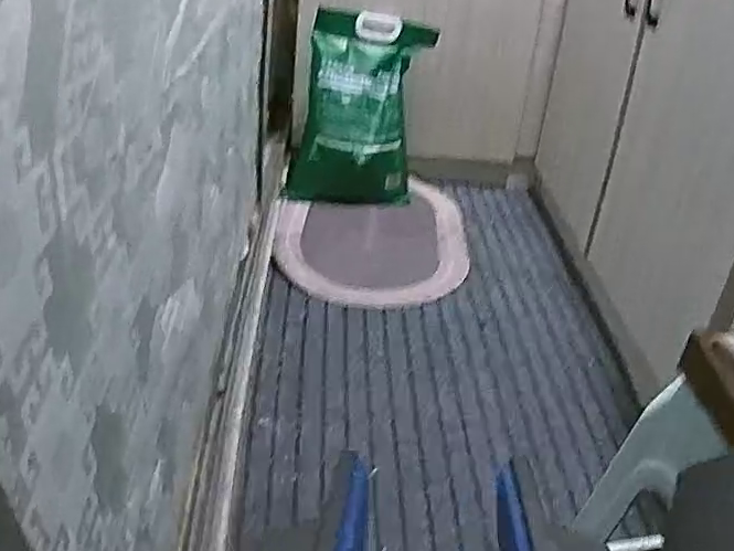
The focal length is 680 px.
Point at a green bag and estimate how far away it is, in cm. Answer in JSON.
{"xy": [354, 137], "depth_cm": 140.6}
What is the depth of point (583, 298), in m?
1.29
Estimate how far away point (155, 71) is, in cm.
41.3
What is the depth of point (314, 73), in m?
1.37
